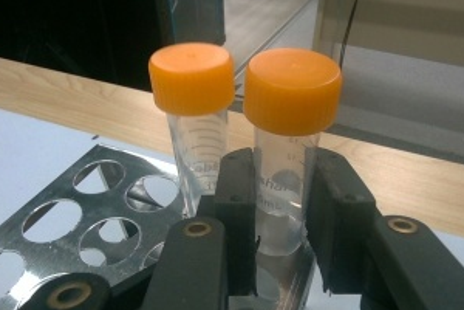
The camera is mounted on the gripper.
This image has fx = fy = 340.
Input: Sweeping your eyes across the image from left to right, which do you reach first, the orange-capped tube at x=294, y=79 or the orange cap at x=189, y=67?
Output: the orange cap
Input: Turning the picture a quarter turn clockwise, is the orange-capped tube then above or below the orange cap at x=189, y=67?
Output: below
